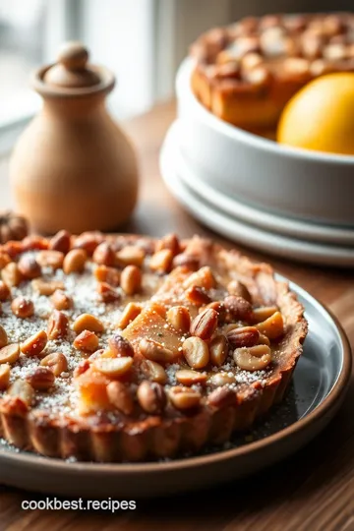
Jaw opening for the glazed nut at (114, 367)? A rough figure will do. 11mm
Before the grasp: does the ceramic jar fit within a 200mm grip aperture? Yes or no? Yes
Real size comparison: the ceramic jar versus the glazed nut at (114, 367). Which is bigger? The ceramic jar
